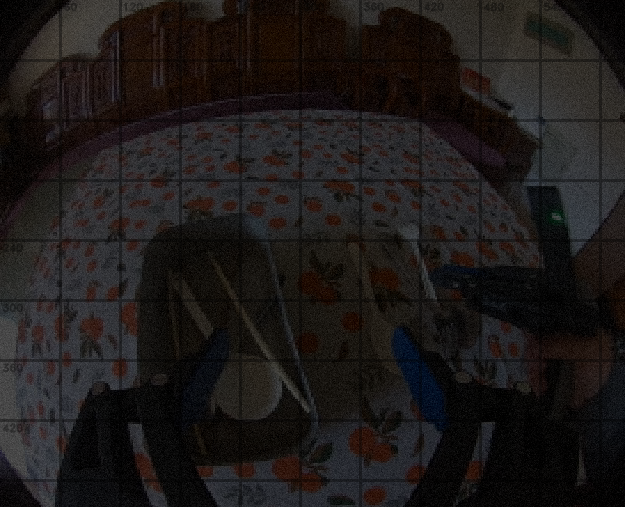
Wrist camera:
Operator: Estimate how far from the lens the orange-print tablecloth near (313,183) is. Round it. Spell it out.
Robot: Thirty-five centimetres.
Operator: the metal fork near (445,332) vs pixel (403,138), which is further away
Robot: Pixel (403,138).
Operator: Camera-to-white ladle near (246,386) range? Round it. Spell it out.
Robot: Seventeen centimetres.
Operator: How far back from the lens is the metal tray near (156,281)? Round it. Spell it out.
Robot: Twenty centimetres.
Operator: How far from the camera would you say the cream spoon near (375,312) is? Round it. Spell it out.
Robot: Twenty-three centimetres.
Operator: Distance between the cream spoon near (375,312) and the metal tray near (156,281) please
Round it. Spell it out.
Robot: Twenty-two centimetres.
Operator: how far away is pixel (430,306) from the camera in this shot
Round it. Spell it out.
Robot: Twenty-four centimetres.
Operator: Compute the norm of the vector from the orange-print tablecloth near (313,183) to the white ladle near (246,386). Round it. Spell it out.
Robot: Twenty-nine centimetres.
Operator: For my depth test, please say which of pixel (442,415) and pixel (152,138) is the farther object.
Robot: Pixel (152,138).
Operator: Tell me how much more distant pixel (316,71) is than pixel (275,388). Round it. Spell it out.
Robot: Seventy-six centimetres.
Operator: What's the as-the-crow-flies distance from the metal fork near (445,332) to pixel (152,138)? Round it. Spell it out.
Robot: Seventy centimetres.
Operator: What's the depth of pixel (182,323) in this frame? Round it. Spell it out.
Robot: Twenty-one centimetres.
